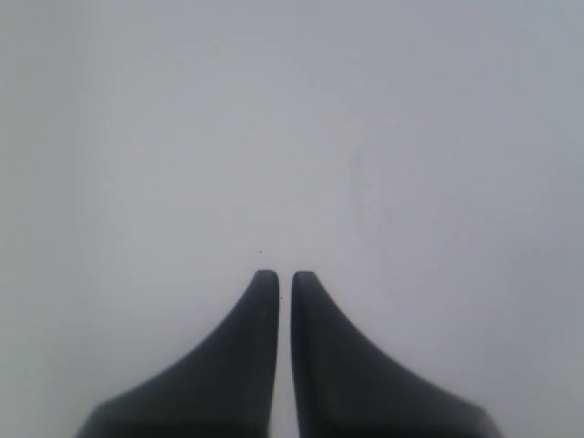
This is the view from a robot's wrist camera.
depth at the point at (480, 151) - 636 mm
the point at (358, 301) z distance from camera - 623 mm
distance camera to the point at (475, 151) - 636 mm
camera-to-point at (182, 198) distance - 634 mm
